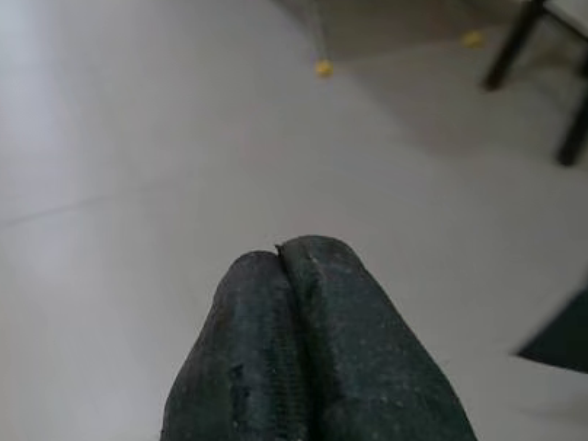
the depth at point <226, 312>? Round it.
approx. 0.07m
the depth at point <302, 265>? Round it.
approx. 0.08m
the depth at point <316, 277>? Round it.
approx. 0.08m
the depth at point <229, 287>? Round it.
approx. 0.08m
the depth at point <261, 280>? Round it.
approx. 0.08m
